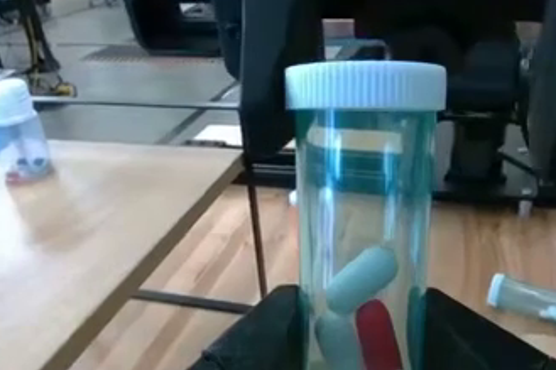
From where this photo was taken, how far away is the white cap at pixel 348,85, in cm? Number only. 8.6
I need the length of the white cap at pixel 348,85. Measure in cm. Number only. 2.7
